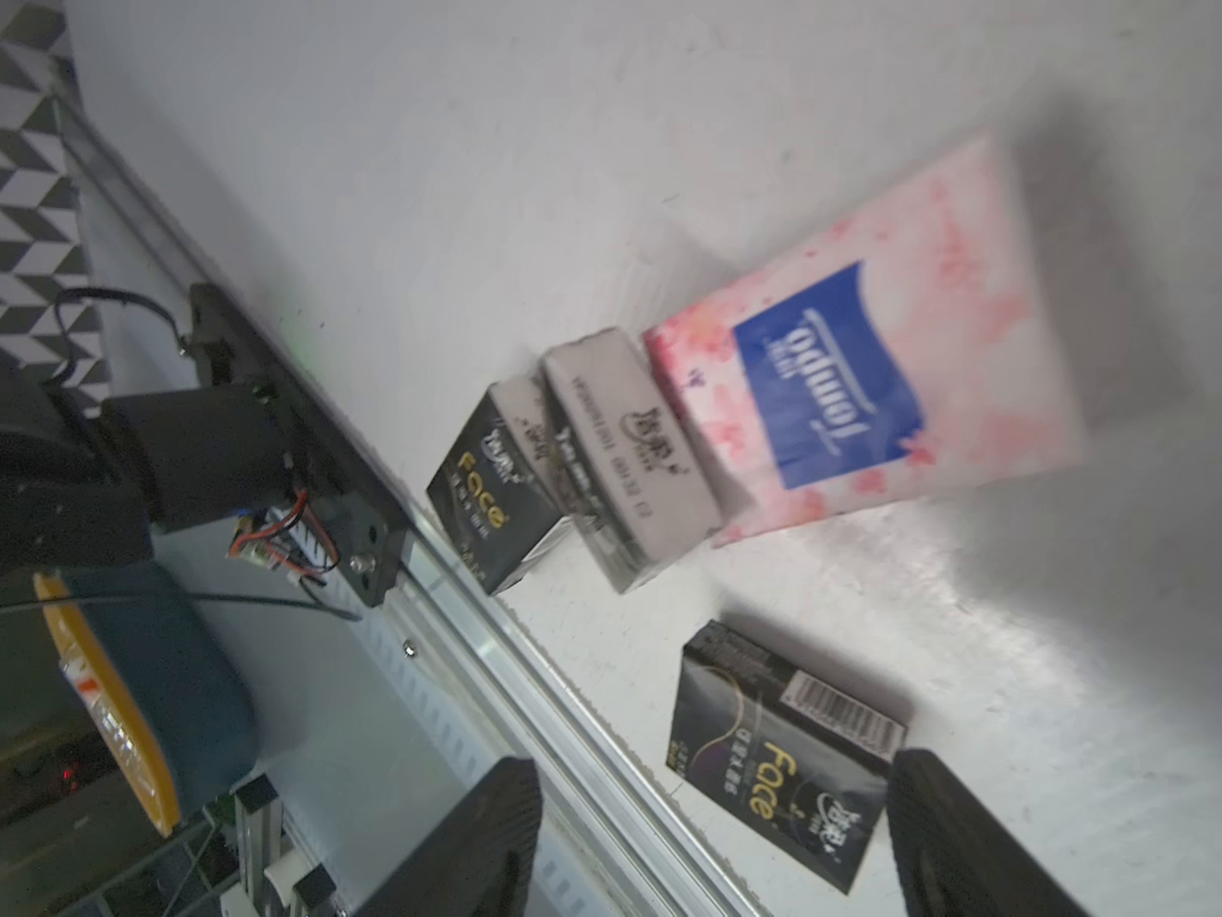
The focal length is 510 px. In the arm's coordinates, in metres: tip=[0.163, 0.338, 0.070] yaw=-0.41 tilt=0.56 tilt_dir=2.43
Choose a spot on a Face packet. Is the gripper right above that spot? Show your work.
Face packet: pixel (774, 753)
Where the gripper would land: (795, 617)
Error right in the image: about 0.003 m
Error up in the image: about -0.028 m
Image right, in the arm's axes = (cos(yaw), sin(yaw)) = (cos(-0.41), sin(-0.41)) = (0.917, -0.399)
Image up, in the arm's axes = (-sin(yaw), cos(yaw)) = (0.399, 0.917)
Move = error right * image right + error up * image up = 0.003 * (0.917, -0.399) + (-0.028) * (0.399, 0.917) = (-0.008, -0.027) m
Goal = tip + move = (0.163, 0.338) + (-0.008, -0.027) = (0.155, 0.311) m
Distance to move = sqrt((-0.008)^2 + (-0.027)^2) = 0.028 m
Lined up (within 0.02 m)? 0.028 >= 0.02, so no
